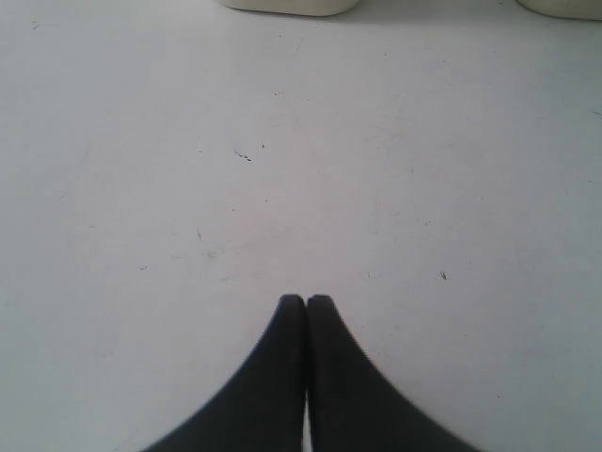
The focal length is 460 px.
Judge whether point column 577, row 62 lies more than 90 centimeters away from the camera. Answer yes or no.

no

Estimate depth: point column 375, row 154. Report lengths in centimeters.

32.0 centimeters

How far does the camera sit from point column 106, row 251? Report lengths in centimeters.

26.1 centimeters

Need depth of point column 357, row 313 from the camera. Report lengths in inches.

9.4 inches

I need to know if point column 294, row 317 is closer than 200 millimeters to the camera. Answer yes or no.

yes

